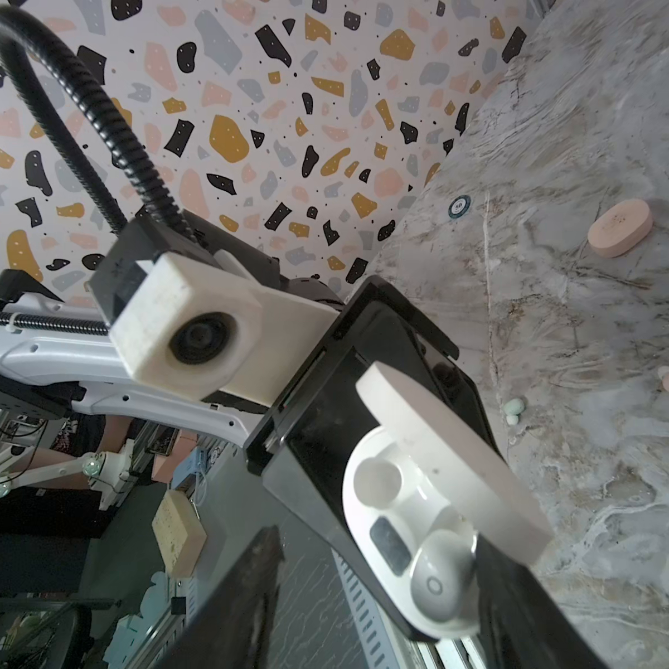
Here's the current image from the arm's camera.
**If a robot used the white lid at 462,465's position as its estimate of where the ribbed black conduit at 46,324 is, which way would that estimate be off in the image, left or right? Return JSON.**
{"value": "right"}

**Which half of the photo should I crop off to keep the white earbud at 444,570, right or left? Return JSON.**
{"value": "left"}

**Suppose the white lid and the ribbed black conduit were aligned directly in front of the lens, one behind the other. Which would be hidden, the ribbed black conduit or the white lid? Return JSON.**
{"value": "the ribbed black conduit"}

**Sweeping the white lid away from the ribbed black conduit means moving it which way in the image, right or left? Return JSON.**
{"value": "right"}

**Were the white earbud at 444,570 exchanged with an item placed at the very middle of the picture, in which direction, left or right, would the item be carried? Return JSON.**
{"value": "right"}

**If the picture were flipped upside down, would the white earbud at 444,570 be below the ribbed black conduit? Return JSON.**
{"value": "no"}

